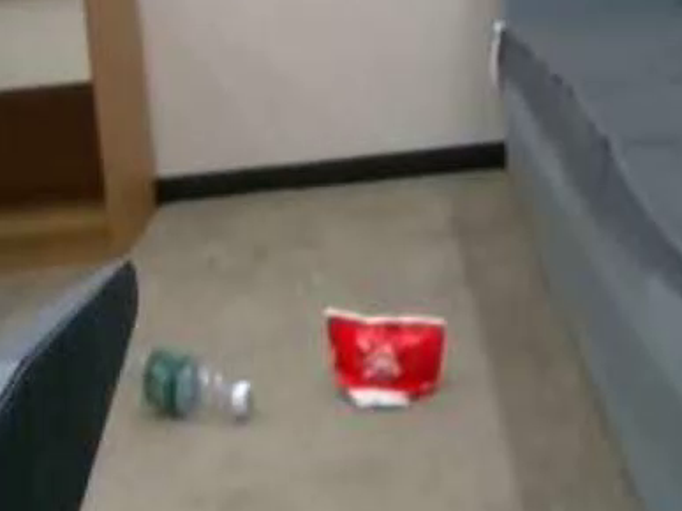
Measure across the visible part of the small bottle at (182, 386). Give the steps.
Real span ≈ 15.1 cm
Edges: (141, 376), (251, 403)
Apparent span = √((251 - 141)² + (403 - 376)²) = 113 px
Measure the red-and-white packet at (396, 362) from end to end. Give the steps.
Real span ≈ 14.4 cm
Edges: (333, 357), (440, 366)
Apparent span = √((440 - 333)² + (366 - 357)²) = 107 px
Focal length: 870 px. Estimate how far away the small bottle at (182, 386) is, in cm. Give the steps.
Distance from the camera = focal length × real span / apparent span = 870 × 15.1 / 113 = 116.3 cm
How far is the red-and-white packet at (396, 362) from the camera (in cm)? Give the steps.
Distance from the camera = focal length × real span / apparent span = 870 × 14.4 / 107 = 117.1 cm
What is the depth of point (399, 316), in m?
1.395
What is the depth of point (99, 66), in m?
1.677
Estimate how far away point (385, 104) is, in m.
2.021
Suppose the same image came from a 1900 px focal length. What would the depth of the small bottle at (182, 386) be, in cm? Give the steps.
Distance from the camera = focal length × real span / apparent span = 1900 × 15.1 / 113 = 253.9 cm
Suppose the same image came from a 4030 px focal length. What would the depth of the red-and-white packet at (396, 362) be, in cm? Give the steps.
Distance from the camera = focal length × real span / apparent span = 4030 × 14.4 / 107 = 542.4 cm
